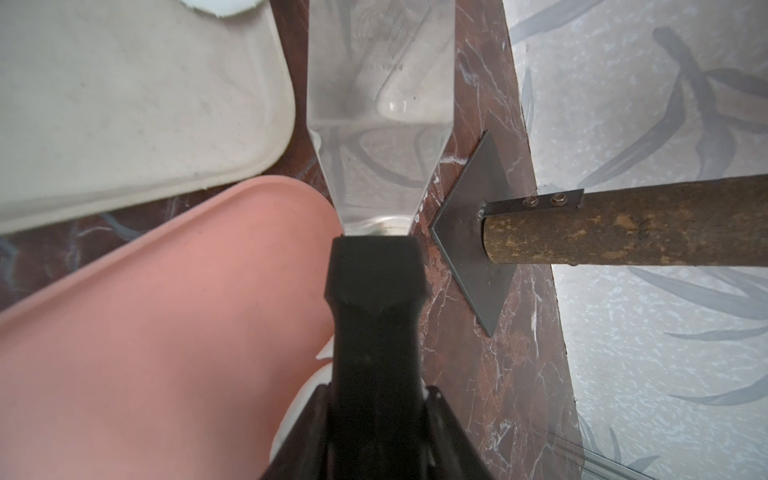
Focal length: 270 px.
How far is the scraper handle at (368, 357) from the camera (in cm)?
7.5
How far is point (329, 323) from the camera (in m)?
0.146
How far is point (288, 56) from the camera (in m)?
0.134
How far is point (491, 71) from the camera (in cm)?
28.7
